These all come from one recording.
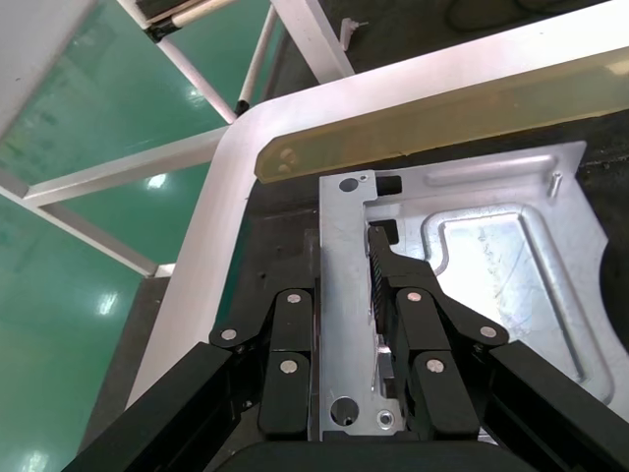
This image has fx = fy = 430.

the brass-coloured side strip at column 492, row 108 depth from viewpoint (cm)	23.4
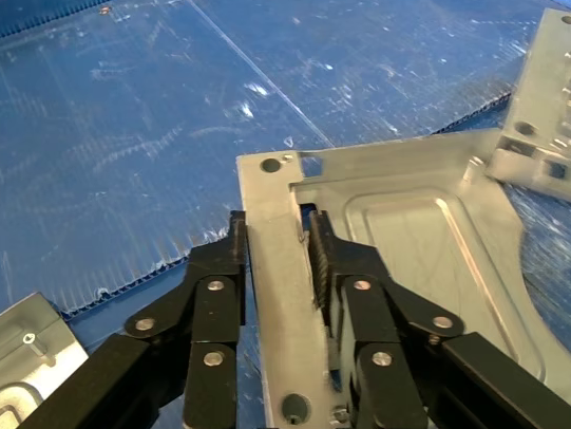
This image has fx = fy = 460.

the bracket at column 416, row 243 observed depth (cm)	19.5
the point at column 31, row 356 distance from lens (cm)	16.3
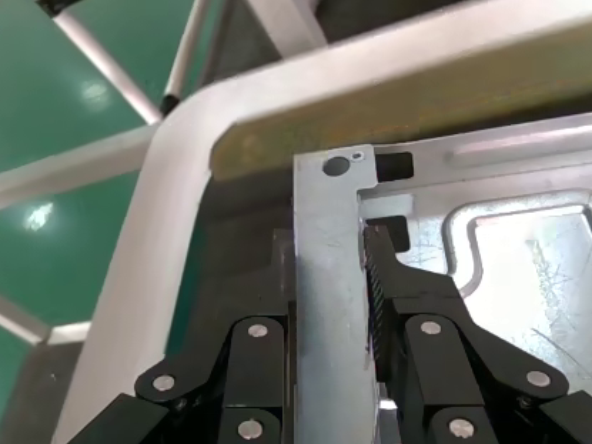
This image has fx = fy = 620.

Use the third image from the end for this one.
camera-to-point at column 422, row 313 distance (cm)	11.2
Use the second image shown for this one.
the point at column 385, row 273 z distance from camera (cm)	12.9
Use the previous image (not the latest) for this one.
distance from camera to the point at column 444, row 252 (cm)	19.3
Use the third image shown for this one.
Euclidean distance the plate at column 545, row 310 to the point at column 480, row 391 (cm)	9.1
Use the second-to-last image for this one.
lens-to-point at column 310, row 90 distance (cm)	26.6
